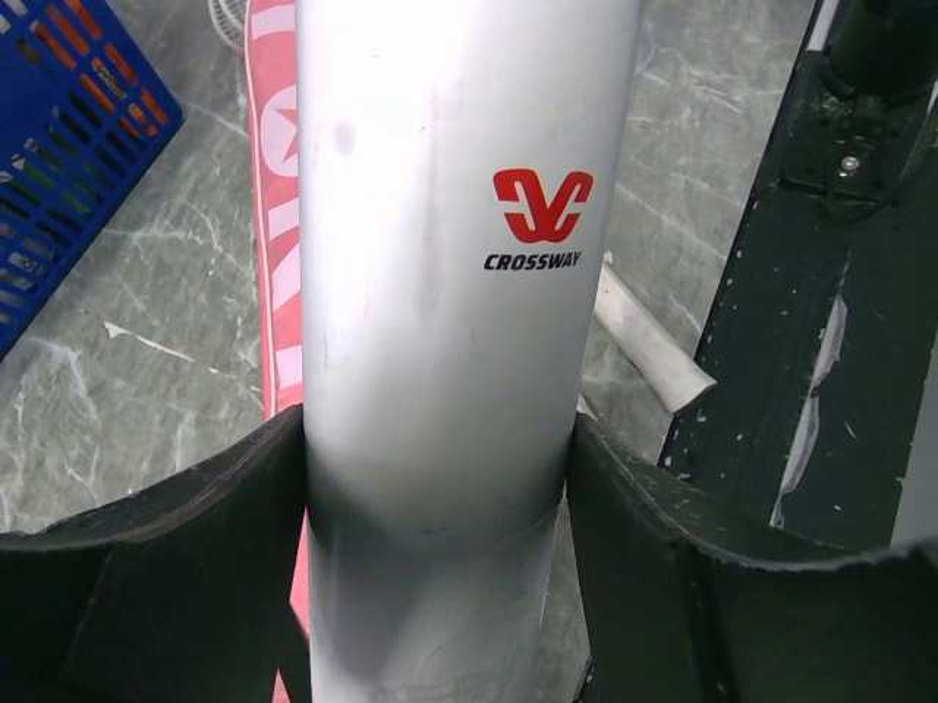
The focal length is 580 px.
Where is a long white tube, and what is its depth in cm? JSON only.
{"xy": [460, 120], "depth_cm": 9.0}
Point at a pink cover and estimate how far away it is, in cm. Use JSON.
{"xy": [271, 37], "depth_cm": 47.3}
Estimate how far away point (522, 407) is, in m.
0.110
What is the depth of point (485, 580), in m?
0.123
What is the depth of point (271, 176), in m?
0.437
